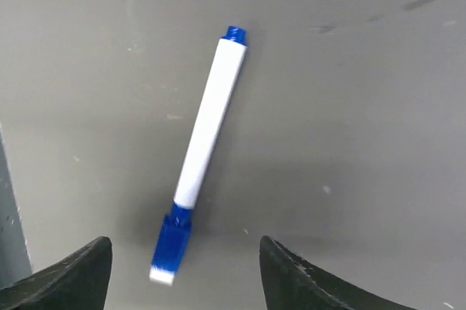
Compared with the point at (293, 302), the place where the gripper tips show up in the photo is higher.
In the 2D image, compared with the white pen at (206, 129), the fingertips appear lower.
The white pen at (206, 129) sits 5.1 centimeters from the gripper's fingertips.
